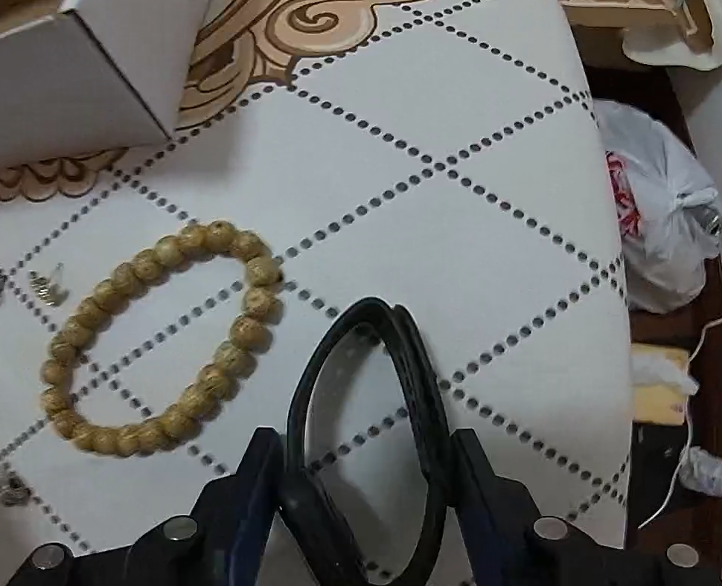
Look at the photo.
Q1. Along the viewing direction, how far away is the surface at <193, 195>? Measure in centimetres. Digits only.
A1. 14.0

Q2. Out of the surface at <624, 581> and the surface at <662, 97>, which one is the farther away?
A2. surface at <662, 97>

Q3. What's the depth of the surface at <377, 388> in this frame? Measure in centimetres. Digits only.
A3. 12.8

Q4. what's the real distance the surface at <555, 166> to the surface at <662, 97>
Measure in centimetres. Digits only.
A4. 66.2

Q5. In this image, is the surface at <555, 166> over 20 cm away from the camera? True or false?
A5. False

